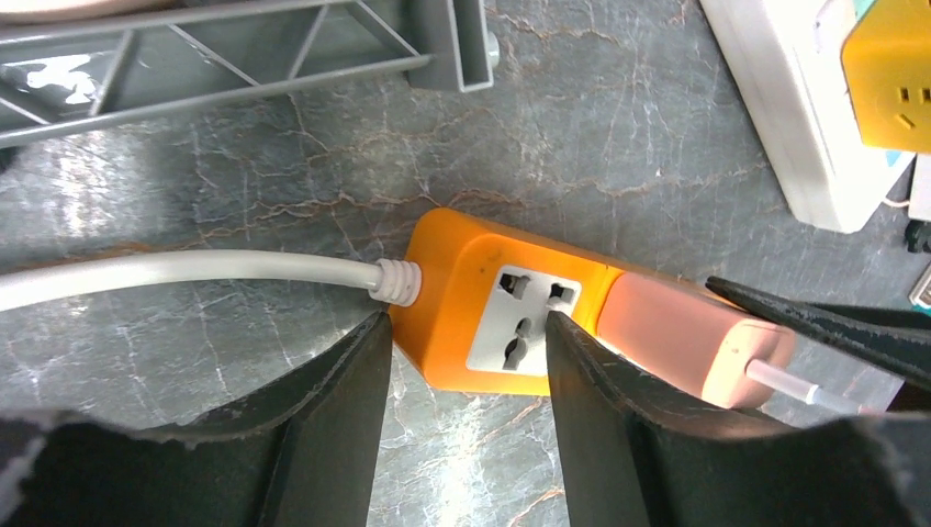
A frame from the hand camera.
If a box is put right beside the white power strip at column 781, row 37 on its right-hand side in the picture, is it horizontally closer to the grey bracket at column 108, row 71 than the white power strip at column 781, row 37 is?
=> No.
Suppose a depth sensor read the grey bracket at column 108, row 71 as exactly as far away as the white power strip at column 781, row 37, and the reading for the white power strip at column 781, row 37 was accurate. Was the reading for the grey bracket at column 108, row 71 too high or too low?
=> Too high.
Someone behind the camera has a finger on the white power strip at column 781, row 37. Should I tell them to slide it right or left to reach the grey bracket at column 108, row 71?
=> Left.
